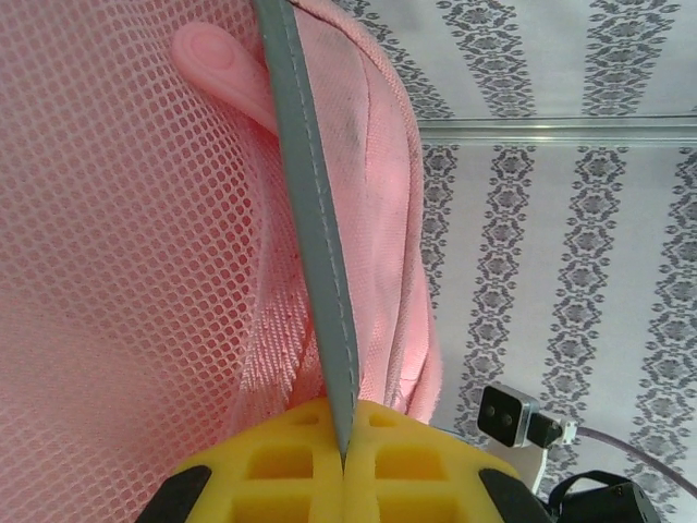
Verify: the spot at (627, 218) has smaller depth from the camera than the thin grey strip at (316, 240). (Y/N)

N

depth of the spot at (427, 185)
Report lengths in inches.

32.4 in

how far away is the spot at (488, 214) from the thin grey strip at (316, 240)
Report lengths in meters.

0.747 m

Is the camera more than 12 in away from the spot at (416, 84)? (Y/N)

Y

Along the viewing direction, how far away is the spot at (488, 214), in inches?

30.3 in

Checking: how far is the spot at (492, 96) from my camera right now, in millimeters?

638 mm

